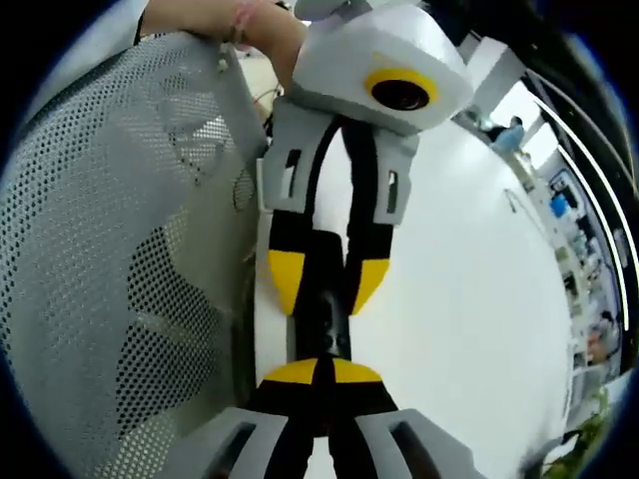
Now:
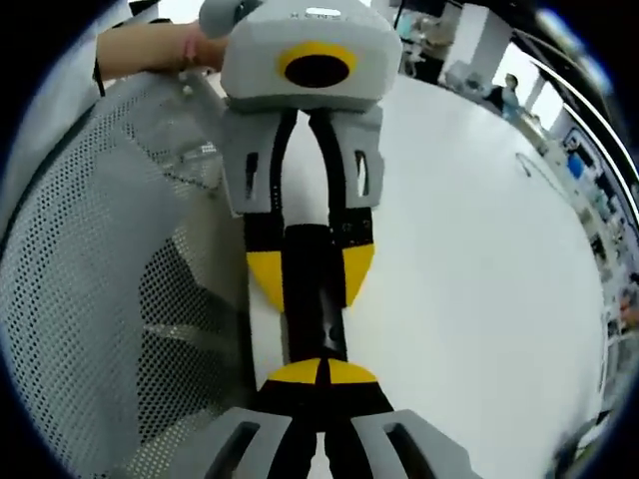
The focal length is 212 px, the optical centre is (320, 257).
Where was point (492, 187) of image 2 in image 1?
[480, 217]
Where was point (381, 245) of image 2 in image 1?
hidden
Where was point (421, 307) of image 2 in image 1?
[416, 321]
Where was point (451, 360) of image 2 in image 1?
[438, 371]
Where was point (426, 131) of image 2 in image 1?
[427, 155]
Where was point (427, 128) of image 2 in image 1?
[428, 153]
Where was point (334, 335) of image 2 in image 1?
[341, 342]
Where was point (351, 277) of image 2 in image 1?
[364, 288]
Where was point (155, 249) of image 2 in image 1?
[150, 229]
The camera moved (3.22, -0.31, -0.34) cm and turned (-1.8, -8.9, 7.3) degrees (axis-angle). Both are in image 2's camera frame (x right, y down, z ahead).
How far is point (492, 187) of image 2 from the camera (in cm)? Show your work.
In image 1: (480, 217)
Lens distortion: too large to triangulate
Depth by eye ≈ 24.6 cm
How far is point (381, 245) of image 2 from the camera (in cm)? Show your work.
In image 1: hidden, so can't triangulate
Depth by eye ≈ 17.9 cm
